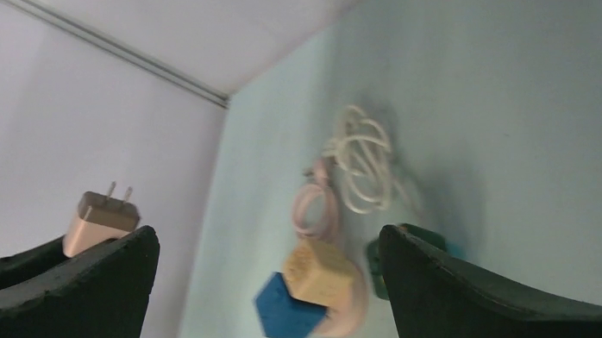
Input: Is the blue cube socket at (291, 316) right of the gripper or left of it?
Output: right
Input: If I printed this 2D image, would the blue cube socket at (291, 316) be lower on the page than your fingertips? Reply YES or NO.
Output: YES
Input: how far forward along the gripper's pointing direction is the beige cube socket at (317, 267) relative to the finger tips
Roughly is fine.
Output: ~108 millimetres
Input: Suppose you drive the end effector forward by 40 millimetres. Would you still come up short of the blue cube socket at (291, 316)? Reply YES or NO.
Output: YES
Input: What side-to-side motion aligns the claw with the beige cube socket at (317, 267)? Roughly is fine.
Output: 54 millimetres right
